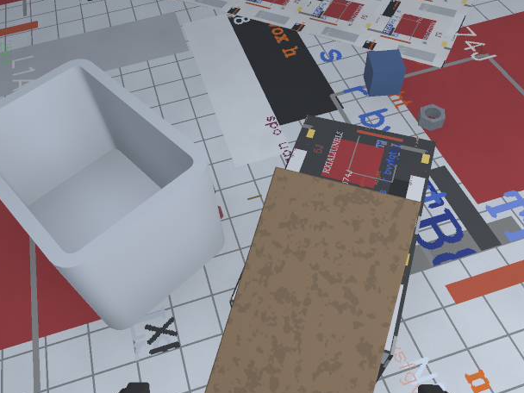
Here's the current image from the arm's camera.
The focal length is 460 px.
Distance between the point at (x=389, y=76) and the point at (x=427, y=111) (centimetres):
3.7 cm
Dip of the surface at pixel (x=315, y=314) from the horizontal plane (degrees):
22 degrees
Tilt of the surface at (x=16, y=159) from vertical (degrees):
0 degrees
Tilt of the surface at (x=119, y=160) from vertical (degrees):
90 degrees
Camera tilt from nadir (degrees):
36 degrees
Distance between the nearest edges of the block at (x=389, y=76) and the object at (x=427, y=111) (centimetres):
2.5 cm
